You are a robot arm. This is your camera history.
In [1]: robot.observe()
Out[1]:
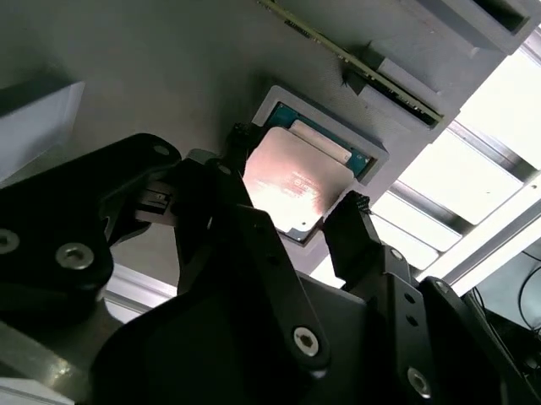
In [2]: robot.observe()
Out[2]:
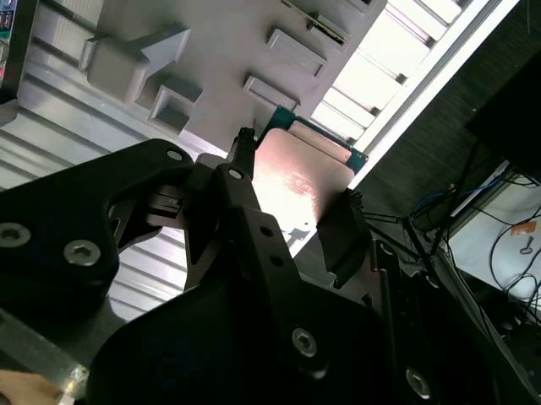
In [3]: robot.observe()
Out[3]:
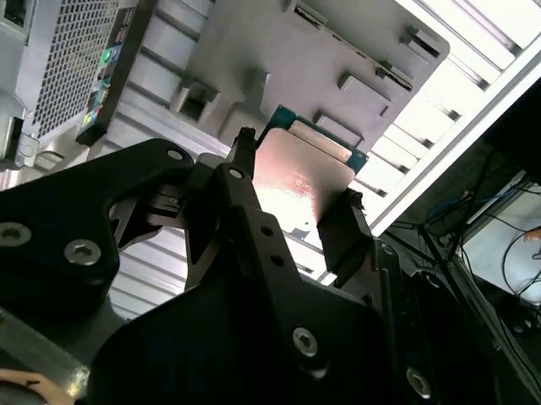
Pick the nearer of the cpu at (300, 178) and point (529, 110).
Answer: The cpu at (300, 178), it seems.
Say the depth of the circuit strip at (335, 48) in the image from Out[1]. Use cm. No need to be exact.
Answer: It's 11 centimetres away.
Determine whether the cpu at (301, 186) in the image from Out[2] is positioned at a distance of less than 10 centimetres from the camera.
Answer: No.
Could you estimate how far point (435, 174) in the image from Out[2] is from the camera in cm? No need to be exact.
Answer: Point (435, 174) in the image from Out[2] sits about 134 centimetres away.
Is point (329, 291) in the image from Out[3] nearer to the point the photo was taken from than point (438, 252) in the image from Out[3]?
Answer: Yes.
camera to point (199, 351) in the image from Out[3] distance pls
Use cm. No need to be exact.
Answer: Point (199, 351) in the image from Out[3] sits about 6 centimetres away.
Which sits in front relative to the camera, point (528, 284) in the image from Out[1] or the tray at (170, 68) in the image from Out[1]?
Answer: The closer one is the tray at (170, 68) in the image from Out[1].
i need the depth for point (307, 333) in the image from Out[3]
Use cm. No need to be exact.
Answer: 6 centimetres.
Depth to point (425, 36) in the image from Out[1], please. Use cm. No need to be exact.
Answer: Maybe 13 centimetres.
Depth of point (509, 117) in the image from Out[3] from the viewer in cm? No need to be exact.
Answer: Maybe 119 centimetres.
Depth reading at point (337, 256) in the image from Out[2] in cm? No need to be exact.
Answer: The depth is 14 centimetres.
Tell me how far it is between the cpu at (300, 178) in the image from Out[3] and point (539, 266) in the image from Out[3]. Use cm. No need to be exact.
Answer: I get 174 centimetres.
